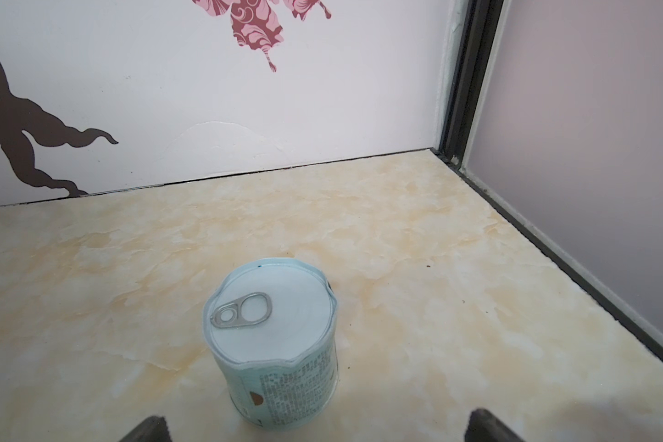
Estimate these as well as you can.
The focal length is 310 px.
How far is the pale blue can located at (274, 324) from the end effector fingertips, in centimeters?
7.4 centimeters

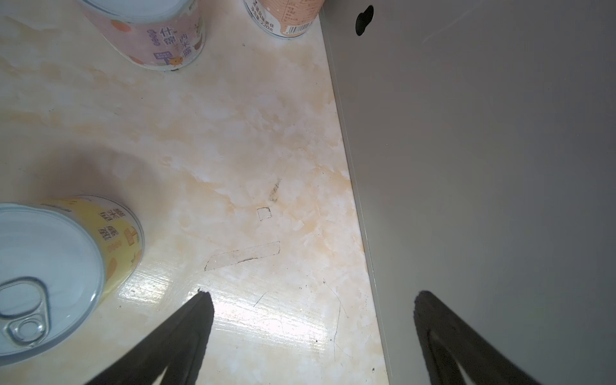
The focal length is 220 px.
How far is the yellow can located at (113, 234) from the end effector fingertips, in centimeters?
13.3 centimeters

